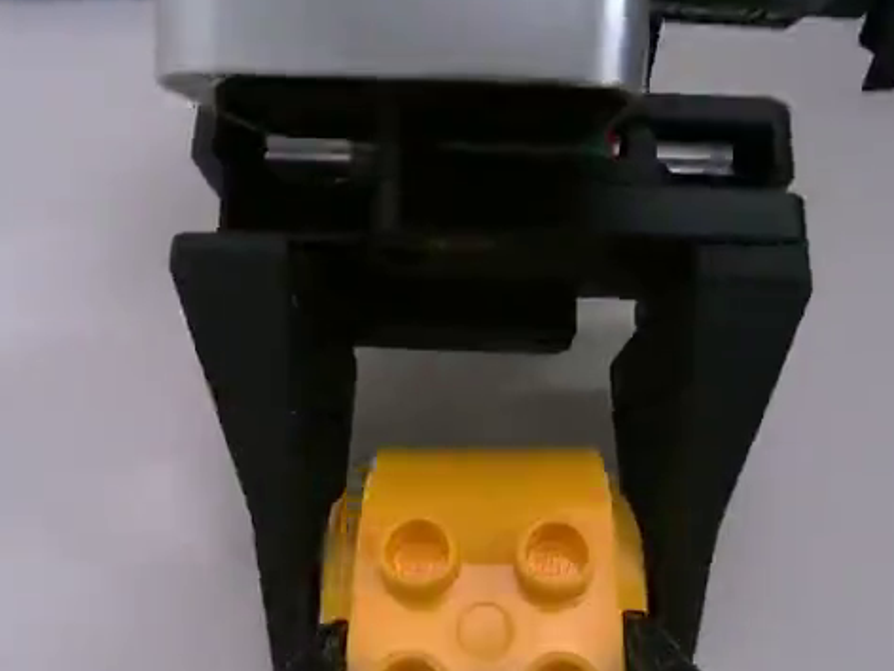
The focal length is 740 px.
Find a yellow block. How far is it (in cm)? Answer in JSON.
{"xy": [482, 569], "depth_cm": 9.0}
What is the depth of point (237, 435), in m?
0.118
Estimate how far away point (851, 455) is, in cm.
18.0
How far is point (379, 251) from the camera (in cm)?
12.9
